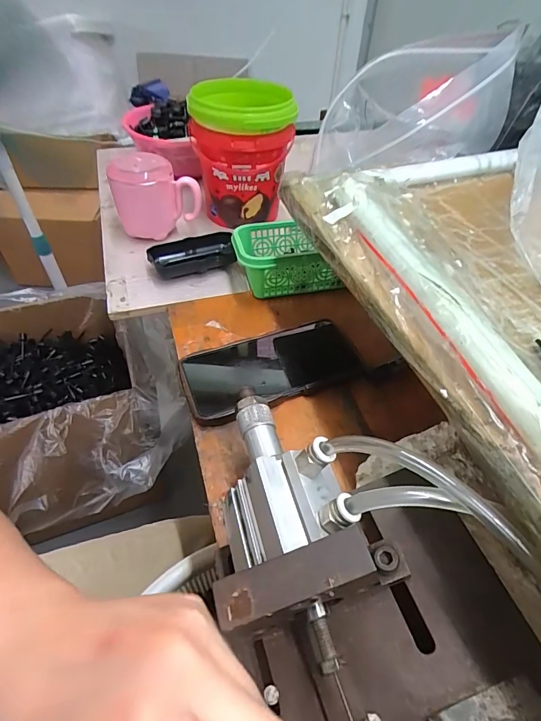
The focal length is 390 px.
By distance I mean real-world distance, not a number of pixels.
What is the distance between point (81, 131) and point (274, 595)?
172.2cm

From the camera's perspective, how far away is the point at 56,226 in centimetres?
139.1

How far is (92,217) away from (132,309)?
1.135 m

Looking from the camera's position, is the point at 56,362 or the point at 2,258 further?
the point at 2,258

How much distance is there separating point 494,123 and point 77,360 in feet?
2.727

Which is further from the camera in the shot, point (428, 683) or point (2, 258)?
point (2, 258)

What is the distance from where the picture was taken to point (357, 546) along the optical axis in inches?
6.55

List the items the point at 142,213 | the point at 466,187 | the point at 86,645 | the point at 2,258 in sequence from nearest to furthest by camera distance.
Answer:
1. the point at 86,645
2. the point at 466,187
3. the point at 142,213
4. the point at 2,258

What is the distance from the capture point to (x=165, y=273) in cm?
47.3

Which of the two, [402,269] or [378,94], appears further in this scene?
[378,94]

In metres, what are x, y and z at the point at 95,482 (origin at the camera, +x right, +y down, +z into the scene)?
(-0.309, 0.216, 0.681)

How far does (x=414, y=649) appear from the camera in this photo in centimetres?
19.5

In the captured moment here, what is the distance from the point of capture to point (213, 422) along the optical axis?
329 mm

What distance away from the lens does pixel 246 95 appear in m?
0.523

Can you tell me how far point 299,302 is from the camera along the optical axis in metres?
0.446

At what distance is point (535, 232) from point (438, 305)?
0.477 ft

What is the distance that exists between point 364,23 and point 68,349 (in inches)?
59.25

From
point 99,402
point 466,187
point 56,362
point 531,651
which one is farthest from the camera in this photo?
point 56,362

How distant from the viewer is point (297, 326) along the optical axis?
408mm

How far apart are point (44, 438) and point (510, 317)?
0.664m

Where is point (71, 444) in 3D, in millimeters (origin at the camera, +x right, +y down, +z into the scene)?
(-330, 140, 638)

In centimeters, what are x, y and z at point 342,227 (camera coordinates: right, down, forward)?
(5.5, -10.1, 29.3)

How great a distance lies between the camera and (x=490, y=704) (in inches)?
6.82
